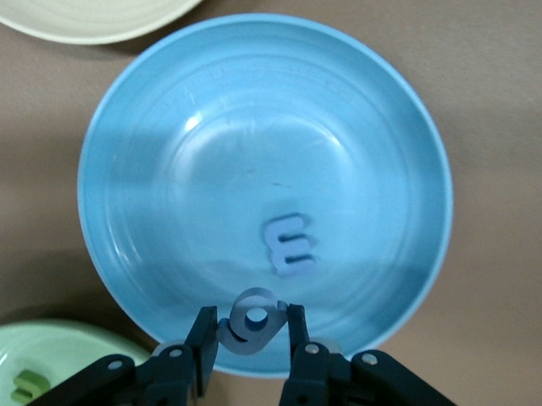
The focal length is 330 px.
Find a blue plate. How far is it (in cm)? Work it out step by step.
Position in the image: (252, 120)
Opposite edges: (80, 167), (451, 196)
Span in pixels = sqrt((451 - 80)**2 + (196 - 167)**2) = 372 px
Actual span ~ 19.5 cm
Distance from the camera = focal length * actual span / span in pixels = 330 * 19.5 / 372 = 17.3 cm
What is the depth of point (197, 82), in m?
0.177
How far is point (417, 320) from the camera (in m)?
0.210
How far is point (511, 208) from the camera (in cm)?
18.6
